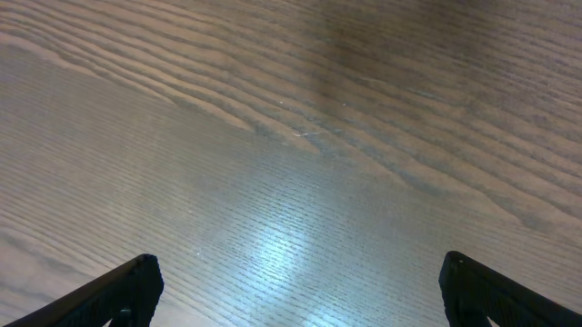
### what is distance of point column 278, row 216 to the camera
25.4 cm

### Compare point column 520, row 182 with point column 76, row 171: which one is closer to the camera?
point column 520, row 182

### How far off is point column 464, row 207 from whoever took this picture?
22.8 cm

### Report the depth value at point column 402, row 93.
22.8 cm

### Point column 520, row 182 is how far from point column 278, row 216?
18.9 cm

